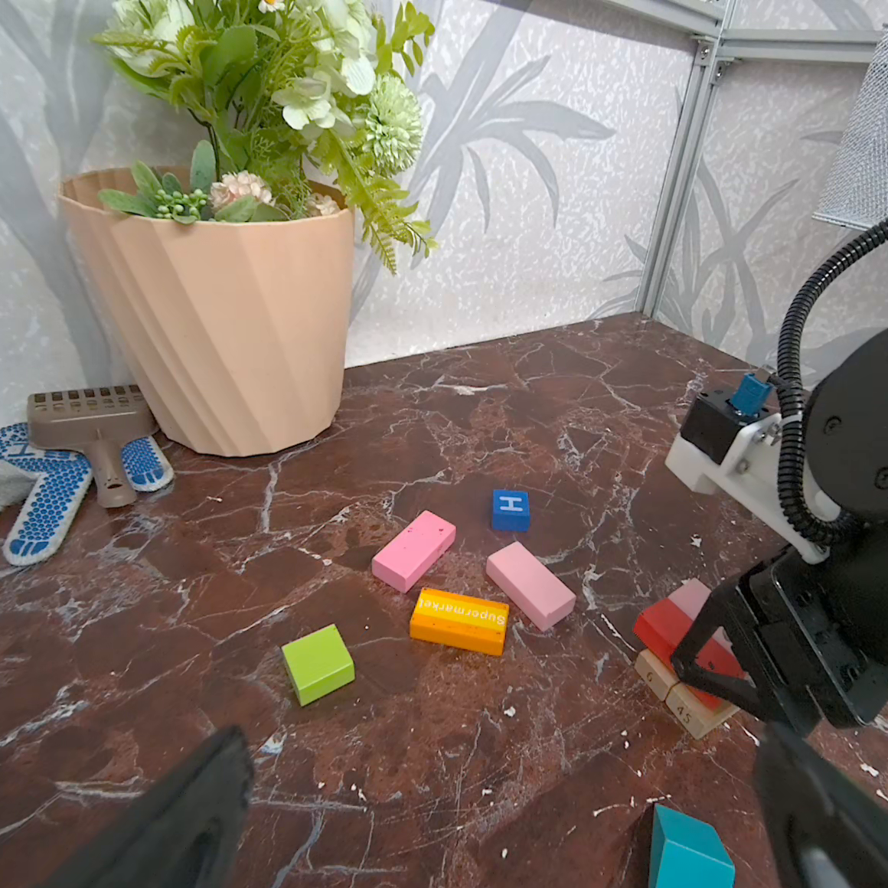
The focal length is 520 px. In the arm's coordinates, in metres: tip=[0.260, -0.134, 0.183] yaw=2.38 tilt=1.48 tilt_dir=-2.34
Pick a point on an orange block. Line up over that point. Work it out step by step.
Orange block: at (460, 621)
Spot straight below the gripper: below the picture
Gap right in the picture: about -0.009 m
Gap up in the picture: about 0.166 m
Picture right, in the arm's axes = (cos(yaw), sin(yaw)) = (cos(2.38), sin(2.38)) = (-0.724, 0.690)
Picture up, in the arm's axes = (-sin(yaw), cos(yaw)) = (-0.690, -0.724)
Move = gap right * picture right + gap up * picture up = -0.009 * (-0.724, 0.690) + 0.166 * (-0.690, -0.724) = (-0.108, -0.126) m
Target = tip + move = (0.260, -0.134) + (-0.108, -0.126) = (0.152, -0.260) m
Distance to move = sqrt((-0.108)^2 + (-0.126)^2) = 0.166 m
Already lined up (within 0.02 m)? 0.166 >= 0.02, so no
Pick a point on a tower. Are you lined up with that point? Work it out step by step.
Tower: at (662, 624)
Spot straight below the gripper: below the picture
Gap right in the picture: about 0.115 m
Gap up in the picture: about 0.163 m
Picture right, in the arm's axes = (cos(yaw), sin(yaw)) = (cos(2.38), sin(2.38)) = (-0.724, 0.690)
Picture up, in the arm's axes = (-sin(yaw), cos(yaw)) = (-0.690, -0.724)
Move = gap right * picture right + gap up * picture up = 0.115 * (-0.724, 0.690) + 0.163 * (-0.690, -0.724) = (-0.196, -0.039) m
Target = tip + move = (0.260, -0.134) + (-0.196, -0.039) = (0.064, -0.173) m
Distance to move = sqrt((-0.196)^2 + (-0.039)^2) = 0.200 m
Lined up (within 0.02 m)? 0.200 >= 0.02, so no
